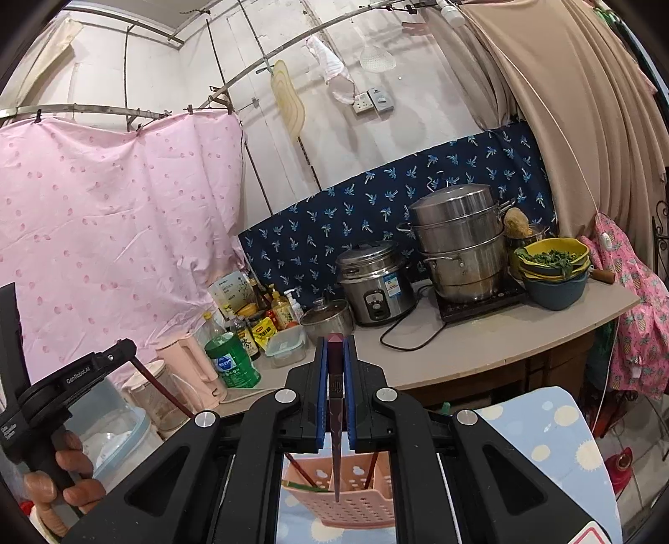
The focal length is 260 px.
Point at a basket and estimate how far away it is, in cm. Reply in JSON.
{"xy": [375, 499], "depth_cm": 23.6}
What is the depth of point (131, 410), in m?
0.390
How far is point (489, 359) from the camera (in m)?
0.505
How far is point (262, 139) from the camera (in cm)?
114.4
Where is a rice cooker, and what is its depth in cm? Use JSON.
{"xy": [375, 282], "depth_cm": 83.2}
